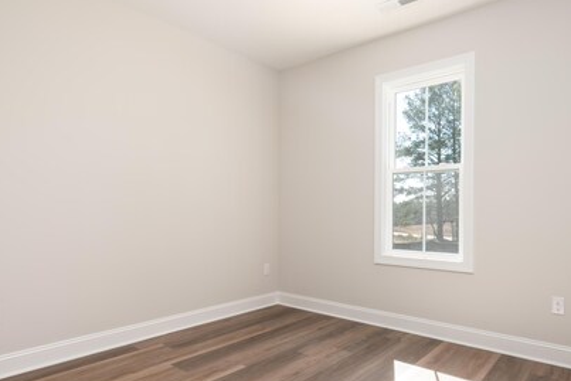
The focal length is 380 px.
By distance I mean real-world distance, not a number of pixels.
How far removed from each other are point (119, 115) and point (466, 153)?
9.11 ft

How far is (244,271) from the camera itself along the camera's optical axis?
413 cm

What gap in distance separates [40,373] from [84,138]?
1.65 meters

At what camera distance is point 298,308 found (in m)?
4.17

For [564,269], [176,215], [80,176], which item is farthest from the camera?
[176,215]

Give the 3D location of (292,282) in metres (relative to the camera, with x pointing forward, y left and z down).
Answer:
(4.30, -0.10, 1.06)

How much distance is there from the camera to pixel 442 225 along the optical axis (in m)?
3.14

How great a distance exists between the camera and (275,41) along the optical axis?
3865 mm

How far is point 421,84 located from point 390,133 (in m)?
0.51

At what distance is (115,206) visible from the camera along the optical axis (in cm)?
325

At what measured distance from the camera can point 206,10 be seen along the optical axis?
3404 mm

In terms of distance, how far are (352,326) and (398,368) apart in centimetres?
102

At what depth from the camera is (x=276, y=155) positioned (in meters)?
4.53

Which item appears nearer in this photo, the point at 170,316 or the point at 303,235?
the point at 170,316

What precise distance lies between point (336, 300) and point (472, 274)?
147 centimetres

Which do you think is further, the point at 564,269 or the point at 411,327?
the point at 411,327

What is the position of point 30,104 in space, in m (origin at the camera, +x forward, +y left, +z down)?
(2.90, 1.66, -0.55)

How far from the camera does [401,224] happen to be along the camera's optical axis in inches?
136

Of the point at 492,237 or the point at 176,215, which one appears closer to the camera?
the point at 492,237

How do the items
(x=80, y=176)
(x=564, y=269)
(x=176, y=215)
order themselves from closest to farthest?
(x=564, y=269), (x=80, y=176), (x=176, y=215)

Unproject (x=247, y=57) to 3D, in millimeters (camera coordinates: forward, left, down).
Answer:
(4260, 359, -1368)

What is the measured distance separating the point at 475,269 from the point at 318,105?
231 centimetres

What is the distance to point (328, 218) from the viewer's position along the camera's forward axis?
399 centimetres
